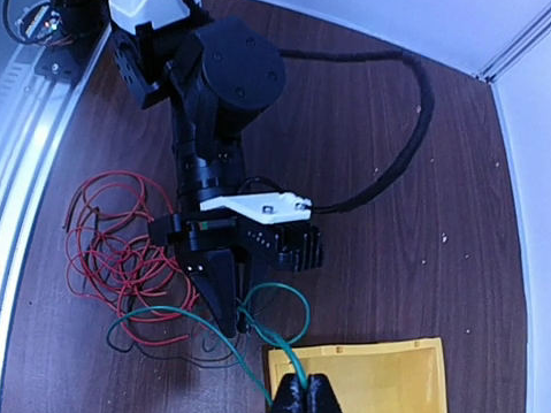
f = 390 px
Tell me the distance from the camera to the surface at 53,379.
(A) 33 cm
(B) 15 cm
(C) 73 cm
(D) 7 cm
A
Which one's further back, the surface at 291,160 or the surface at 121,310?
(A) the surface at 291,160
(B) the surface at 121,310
A
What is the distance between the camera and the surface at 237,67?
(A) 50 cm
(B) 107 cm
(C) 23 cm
C
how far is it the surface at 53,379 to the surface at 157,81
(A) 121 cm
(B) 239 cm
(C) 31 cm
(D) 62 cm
C
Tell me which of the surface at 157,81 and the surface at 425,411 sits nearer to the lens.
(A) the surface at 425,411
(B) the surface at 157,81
B
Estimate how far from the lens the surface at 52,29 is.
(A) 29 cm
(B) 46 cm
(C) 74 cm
B
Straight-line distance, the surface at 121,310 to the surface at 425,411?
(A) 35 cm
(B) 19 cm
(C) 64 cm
A
